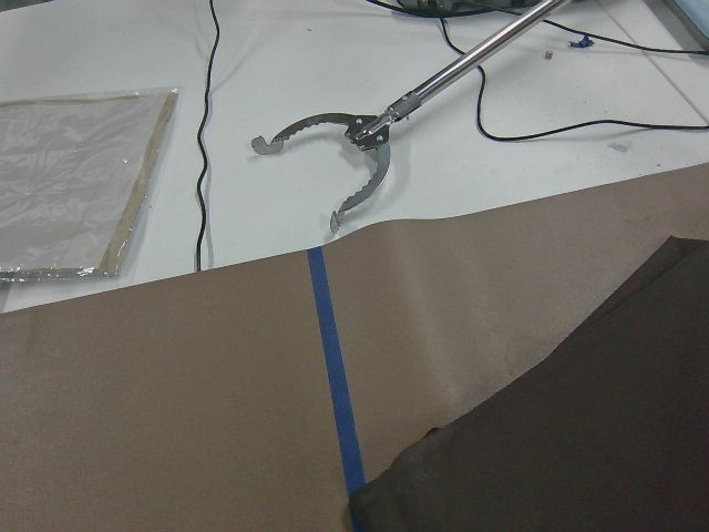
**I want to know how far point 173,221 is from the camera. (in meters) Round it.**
about 0.52m

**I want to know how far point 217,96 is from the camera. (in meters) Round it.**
about 0.63m

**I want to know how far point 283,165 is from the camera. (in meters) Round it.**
about 0.55m

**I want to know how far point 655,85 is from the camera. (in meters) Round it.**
about 0.56m

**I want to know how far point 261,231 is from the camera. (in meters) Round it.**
about 0.50m

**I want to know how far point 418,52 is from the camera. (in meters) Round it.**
about 0.64m

